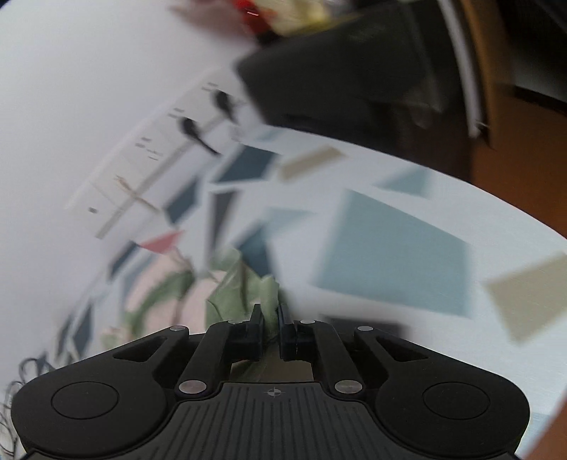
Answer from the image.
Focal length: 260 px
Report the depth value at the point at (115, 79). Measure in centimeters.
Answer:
Roughly 36.8 centimeters.
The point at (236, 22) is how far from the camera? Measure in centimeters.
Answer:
Around 40.5 centimeters.
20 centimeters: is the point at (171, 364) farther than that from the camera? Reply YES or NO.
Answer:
NO
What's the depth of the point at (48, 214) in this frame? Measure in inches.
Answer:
About 16.2 inches from the camera.
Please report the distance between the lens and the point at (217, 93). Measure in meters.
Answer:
Depth: 0.465 meters.
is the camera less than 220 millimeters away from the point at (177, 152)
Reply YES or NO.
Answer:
NO
